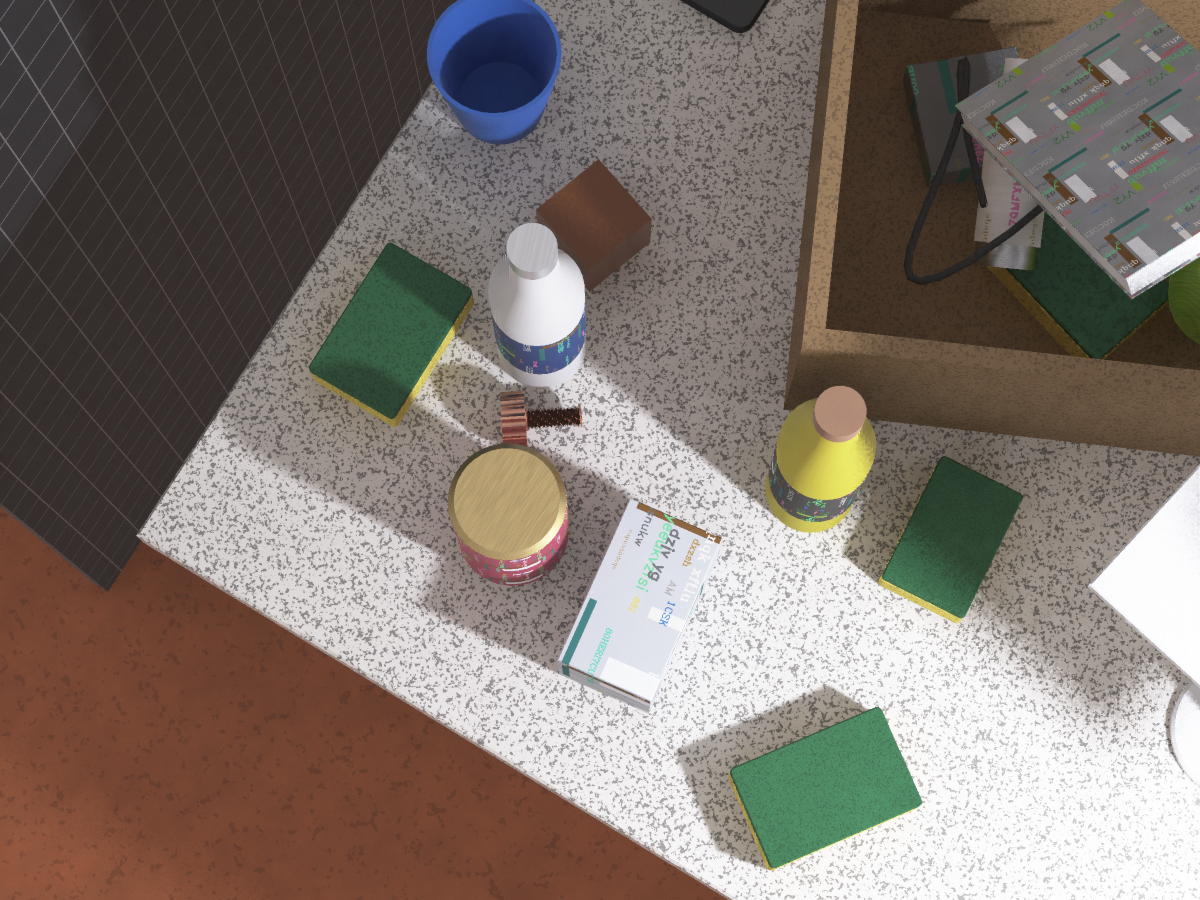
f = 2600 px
> Where along the depth axis is the bolt at <528, 419>, counting from the camera? In feet, please. Round it.
6 feet
> I want to know how far the box at <639, 605> is from the camera.
(1) 1 foot
(2) 5 feet
(3) 11 feet
(4) 3 feet
2
> Say the depth of the spot at <397, 370>.
(1) 3 feet
(2) 6 feet
(3) 11 feet
(4) 2 feet
2
> Could you check which is nearer to the camera, the spot at <8, 323> or the spot at <601, 611>?
(1) the spot at <8, 323>
(2) the spot at <601, 611>
2
> i need the depth for the sponge at <392, 334>
(1) 6 feet
(2) 3 feet
(3) 2 feet
(4) 11 feet
1
> The spot at <1039, 120> — depth?
(1) 10 feet
(2) 3 feet
(3) 5 feet
3
